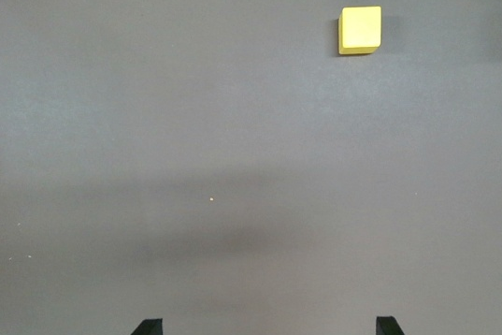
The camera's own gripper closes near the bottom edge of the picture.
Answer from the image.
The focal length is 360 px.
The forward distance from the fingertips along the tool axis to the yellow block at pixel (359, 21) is 0.329 m.
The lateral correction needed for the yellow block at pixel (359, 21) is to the right.
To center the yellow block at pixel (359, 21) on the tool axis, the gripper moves 0.098 m to the right and 0.242 m up.
